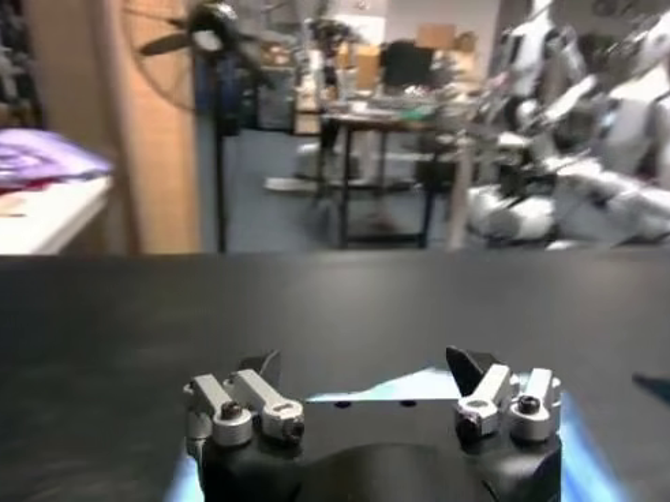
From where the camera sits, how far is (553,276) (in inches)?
24.40

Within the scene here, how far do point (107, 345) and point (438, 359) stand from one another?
317 mm

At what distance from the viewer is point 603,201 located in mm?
1836

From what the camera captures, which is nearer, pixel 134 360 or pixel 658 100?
pixel 134 360

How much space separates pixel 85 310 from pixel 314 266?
270mm

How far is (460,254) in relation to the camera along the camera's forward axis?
2.194 feet

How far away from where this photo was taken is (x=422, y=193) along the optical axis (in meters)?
3.850

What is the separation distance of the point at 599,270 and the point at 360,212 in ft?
8.599

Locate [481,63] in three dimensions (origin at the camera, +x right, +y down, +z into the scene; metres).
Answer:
(2.226, -2.848, 6.734)

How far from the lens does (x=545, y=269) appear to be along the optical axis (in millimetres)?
637

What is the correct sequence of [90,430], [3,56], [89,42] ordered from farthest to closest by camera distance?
[3,56] > [89,42] > [90,430]

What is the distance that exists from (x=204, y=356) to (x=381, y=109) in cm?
222.7

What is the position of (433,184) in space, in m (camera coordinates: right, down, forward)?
(0.559, -0.374, 2.527)

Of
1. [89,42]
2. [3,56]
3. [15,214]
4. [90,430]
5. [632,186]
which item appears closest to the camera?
[90,430]

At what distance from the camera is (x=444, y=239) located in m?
2.910

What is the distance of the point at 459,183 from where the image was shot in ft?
5.900

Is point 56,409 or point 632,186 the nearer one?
point 56,409

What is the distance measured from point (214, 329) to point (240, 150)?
15.047 feet

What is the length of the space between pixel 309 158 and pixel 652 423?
3814 mm

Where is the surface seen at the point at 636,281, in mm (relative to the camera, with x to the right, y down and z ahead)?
(428, 43, 617)

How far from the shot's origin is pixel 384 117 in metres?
2.193

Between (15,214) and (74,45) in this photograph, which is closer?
(15,214)

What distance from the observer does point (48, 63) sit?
1.392m
